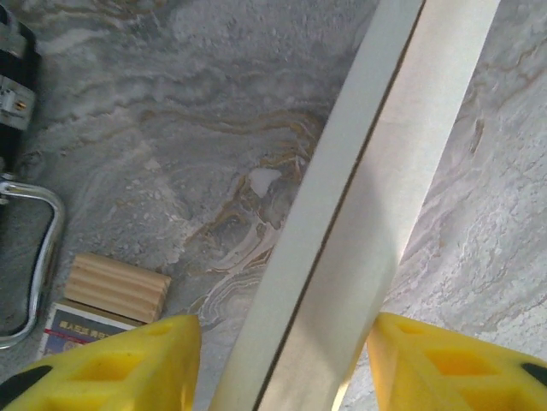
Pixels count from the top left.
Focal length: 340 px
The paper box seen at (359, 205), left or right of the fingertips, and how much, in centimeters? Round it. 2 cm to the right.
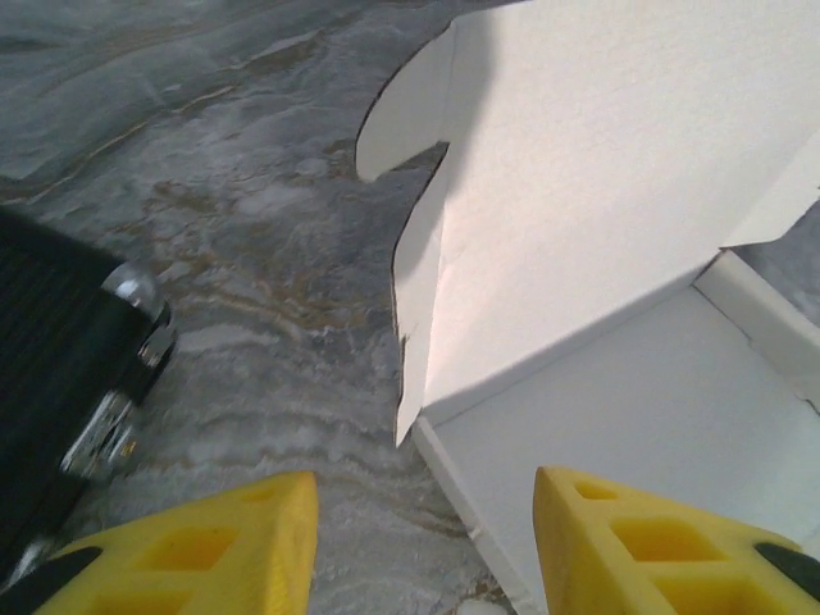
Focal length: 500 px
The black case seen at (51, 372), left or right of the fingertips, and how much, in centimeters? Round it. 11 cm to the left.
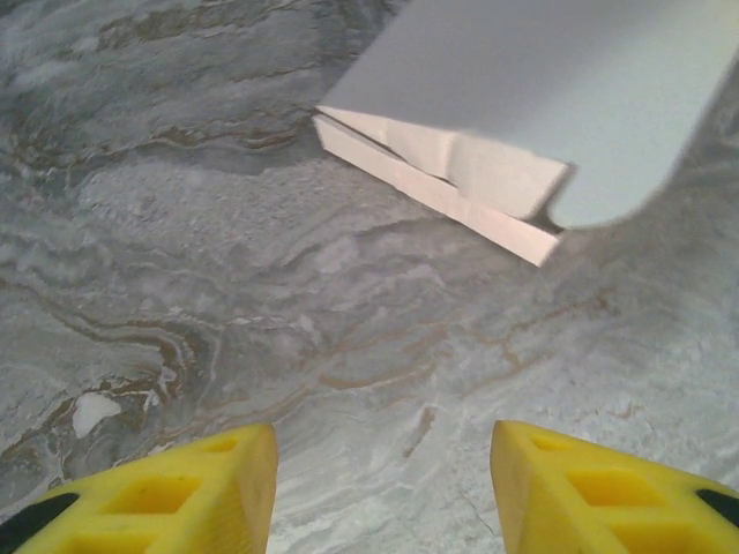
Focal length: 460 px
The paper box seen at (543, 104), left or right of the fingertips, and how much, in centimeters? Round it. 6 cm to the right.
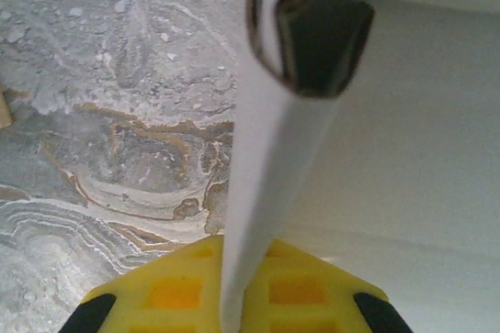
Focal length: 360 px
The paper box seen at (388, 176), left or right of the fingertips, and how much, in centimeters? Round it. 5 cm to the right.
